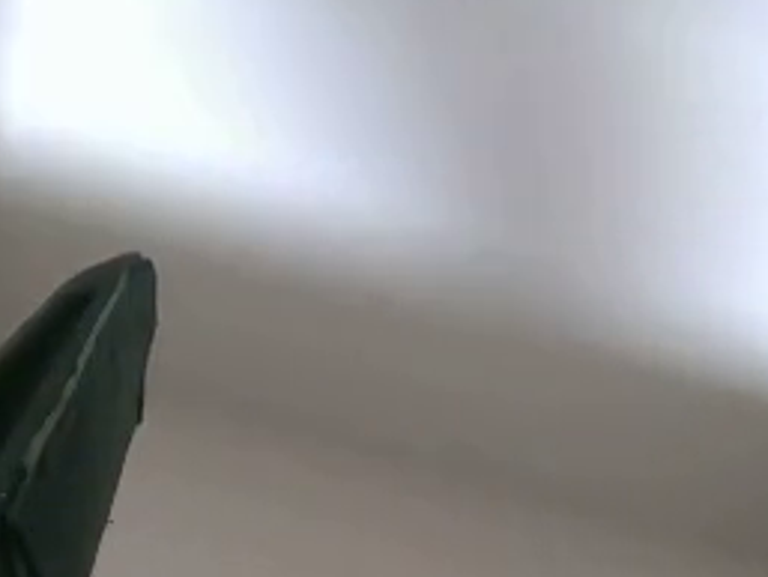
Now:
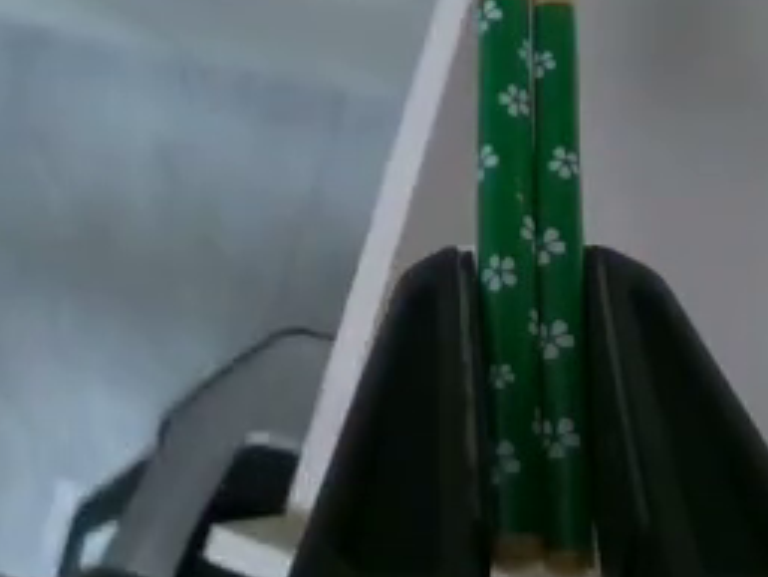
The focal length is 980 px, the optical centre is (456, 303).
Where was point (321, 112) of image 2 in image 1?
out of view
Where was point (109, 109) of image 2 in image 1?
out of view
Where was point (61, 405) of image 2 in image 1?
out of view
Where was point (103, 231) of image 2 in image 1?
out of view
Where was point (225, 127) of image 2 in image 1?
out of view
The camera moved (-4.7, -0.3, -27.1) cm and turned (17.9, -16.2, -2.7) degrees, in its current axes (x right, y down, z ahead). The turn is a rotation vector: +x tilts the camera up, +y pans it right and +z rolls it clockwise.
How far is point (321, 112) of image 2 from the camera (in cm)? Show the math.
Same point in image 1: out of view, so can't triangulate
Depth by eye ~ 99.7 cm
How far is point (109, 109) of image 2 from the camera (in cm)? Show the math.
Same point in image 1: out of view, so can't triangulate
Depth by eye ~ 109.2 cm
